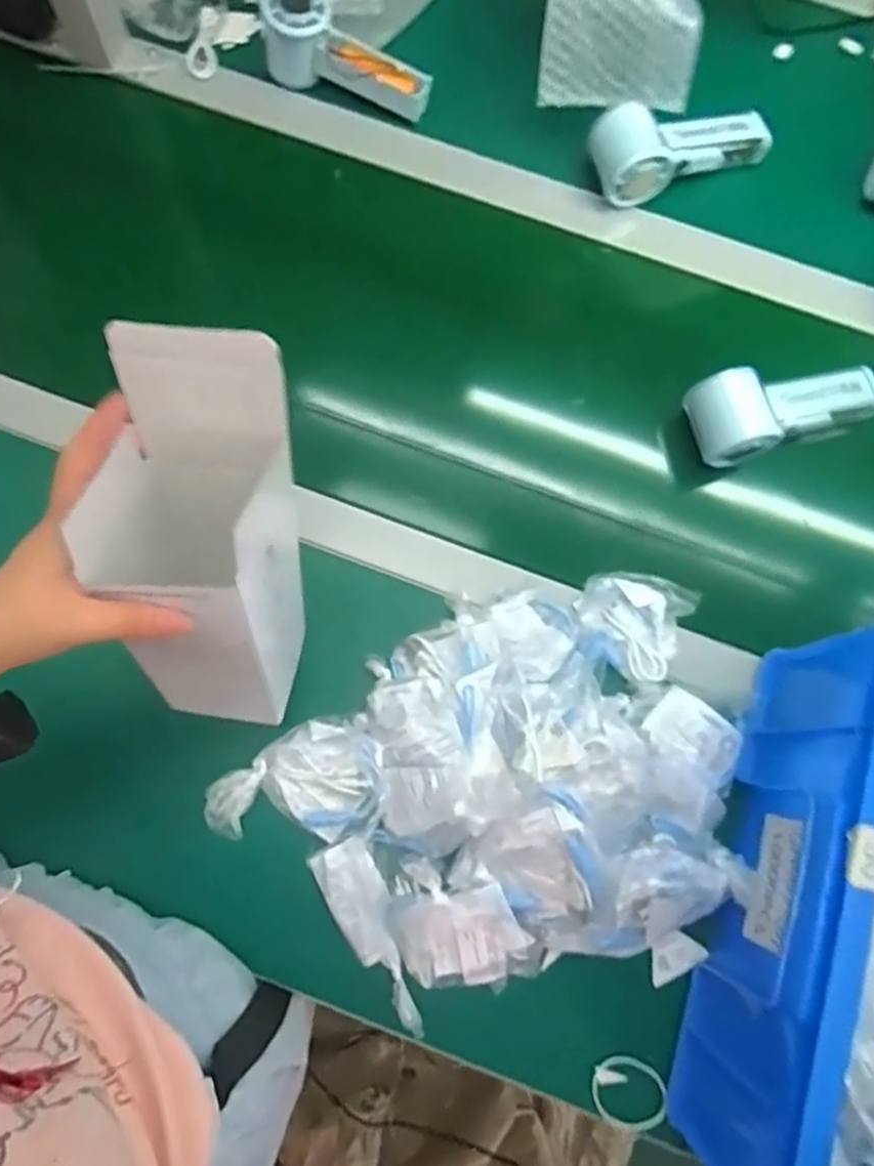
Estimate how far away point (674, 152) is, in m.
0.600
